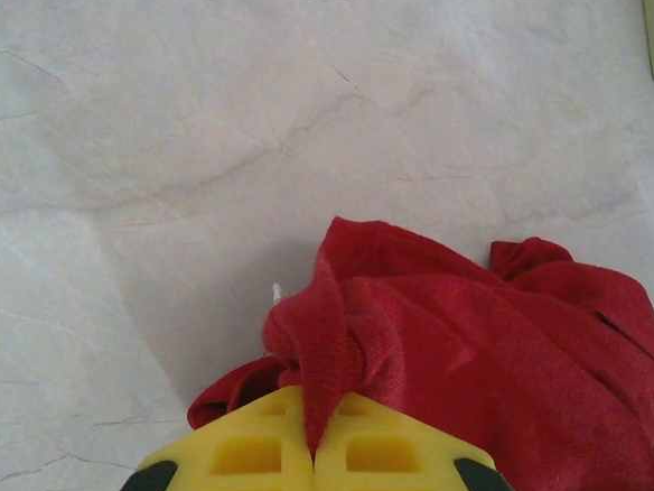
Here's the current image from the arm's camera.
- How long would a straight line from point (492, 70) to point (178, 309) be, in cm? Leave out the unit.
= 28.2
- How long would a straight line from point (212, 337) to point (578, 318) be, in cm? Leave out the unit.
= 19.4
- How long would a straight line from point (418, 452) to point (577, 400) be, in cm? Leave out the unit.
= 17.5
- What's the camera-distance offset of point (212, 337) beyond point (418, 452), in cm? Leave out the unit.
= 16.2
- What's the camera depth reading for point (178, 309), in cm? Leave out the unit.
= 22.5
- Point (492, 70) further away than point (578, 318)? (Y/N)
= Y
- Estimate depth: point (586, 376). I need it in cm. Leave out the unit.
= 21.1
